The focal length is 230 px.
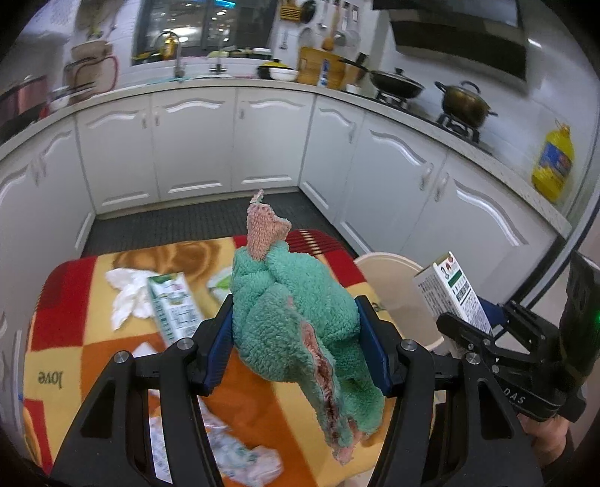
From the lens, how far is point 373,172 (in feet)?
3.063

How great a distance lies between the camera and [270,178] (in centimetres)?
145.5

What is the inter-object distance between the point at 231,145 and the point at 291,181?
0.500m

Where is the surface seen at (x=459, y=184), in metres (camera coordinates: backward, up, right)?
(-0.582, 0.191, 0.517)

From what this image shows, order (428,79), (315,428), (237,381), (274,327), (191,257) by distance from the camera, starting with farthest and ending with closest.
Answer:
(428,79) → (191,257) → (237,381) → (315,428) → (274,327)

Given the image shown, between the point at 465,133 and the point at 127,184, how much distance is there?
1740mm

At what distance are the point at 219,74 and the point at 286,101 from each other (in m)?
0.530

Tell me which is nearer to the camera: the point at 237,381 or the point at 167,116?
the point at 237,381

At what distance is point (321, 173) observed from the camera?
1300 mm

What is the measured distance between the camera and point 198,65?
1.107 m

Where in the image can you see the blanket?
[68, 337]

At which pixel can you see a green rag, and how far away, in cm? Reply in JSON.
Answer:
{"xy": [296, 318], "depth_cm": 7.9}

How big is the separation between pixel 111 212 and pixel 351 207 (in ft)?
4.655

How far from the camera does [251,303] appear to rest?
3.52 inches

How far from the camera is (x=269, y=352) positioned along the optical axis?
0.078 m

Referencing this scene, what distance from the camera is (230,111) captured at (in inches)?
41.39

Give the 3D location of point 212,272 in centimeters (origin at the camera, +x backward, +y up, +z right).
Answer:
(-32.8, -4.1, -12.5)

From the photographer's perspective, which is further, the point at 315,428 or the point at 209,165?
the point at 209,165

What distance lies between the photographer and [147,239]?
1044 millimetres
